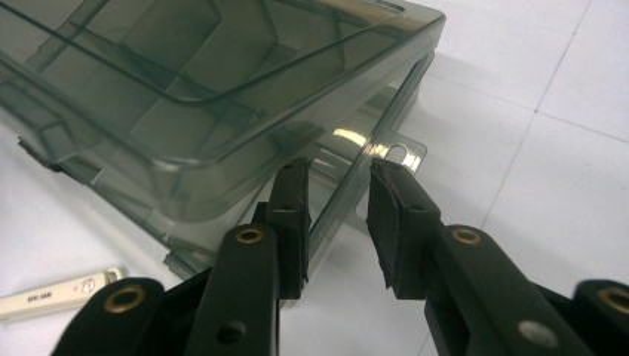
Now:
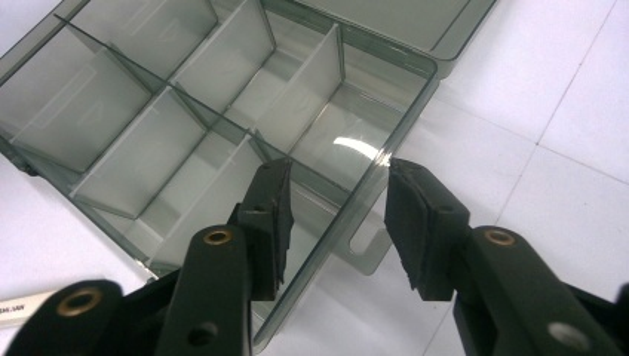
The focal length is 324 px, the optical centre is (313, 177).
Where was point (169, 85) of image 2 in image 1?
[178, 75]
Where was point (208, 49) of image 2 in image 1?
[213, 42]
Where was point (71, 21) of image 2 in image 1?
[86, 29]
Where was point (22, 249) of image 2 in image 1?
[50, 243]
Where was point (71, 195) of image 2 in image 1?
[92, 182]
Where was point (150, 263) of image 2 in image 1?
[166, 238]
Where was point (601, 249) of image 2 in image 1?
[605, 208]
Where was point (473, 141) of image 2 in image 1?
[472, 113]
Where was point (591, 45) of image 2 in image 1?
[584, 13]
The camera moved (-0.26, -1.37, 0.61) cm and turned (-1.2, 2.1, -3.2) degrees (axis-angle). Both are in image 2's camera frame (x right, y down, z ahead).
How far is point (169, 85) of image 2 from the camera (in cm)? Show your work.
Match in image 1: (178, 75)
Lens distortion: small
Corrected for the turn = (178, 75) rotated by (1.2, -2.1, 3.2) degrees = (169, 58)
Parallax in y = 58 - 85 = -27 px
Pixels from centre = 58 - 177 = -119 px
Depth = (focal length · move down - pixels from centre · move ahead) / parallax = (324 · (-1.37) - (-119) · 0.61) / (-27) = (-443.88 - (-72.59)) / (-27) = -371.29 / (-27) = 13.8 cm
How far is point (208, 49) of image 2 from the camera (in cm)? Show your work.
Match in image 1: (213, 42)
Lens distortion: small
Corrected for the turn = (213, 42) rotated by (1.2, -2.1, 3.2) degrees = (207, 26)
Parallax in y = 26 - 49 = -23 px
Pixels from centre = 26 - 177 = -151 px
Depth = (focal length · move down - pixels from centre · move ahead) / parallax = (324 · (-1.37) - (-151) · 0.61) / (-23) = (-443.88 - (-92.11)) / (-23) = -351.77 / (-23) = 15.3 cm
